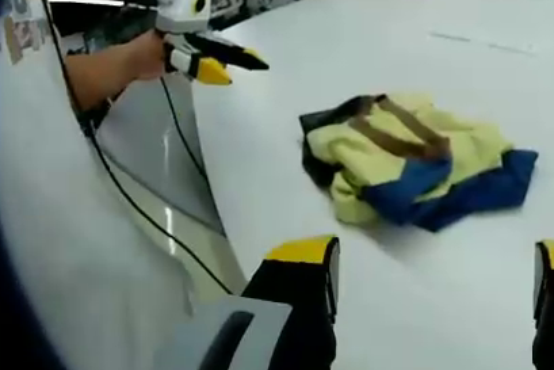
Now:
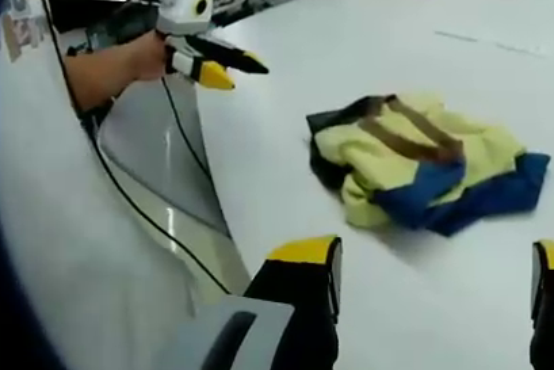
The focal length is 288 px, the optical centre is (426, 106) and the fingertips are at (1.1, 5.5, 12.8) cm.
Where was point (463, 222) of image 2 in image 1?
[450, 218]
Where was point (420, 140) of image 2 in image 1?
[408, 138]
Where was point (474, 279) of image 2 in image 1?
[462, 275]
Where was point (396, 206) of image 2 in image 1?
[383, 202]
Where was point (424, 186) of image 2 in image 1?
[411, 182]
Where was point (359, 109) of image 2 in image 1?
[350, 108]
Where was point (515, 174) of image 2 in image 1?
[501, 170]
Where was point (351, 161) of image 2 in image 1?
[341, 160]
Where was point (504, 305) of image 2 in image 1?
[495, 301]
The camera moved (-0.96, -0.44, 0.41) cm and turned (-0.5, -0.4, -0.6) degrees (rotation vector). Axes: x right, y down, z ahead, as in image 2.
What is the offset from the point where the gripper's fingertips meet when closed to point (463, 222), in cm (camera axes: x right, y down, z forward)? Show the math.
In image 1: (450, 218)
Lens distortion: too large to triangulate
Estimated depth ≈ 23.3 cm
Right of the camera ≈ 3.2 cm
Down from the camera ≈ 10.0 cm
Offset = (right, down, depth) - fingertips = (3.2, 10.0, 23.3) - (1.1, 5.5, 12.8) = (2.1, 4.5, 10.5) cm
Would closing now pinch that exact spot? no
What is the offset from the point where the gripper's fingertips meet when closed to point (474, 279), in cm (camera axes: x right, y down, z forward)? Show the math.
In image 1: (462, 275)
Lens distortion: too large to triangulate
Estimated depth ≈ 18.5 cm
Right of the camera ≈ 3.6 cm
Down from the camera ≈ 12.9 cm
Offset = (right, down, depth) - fingertips = (3.6, 12.9, 18.5) - (1.1, 5.5, 12.8) = (2.5, 7.4, 5.7) cm
Would closing now pinch that exact spot? no
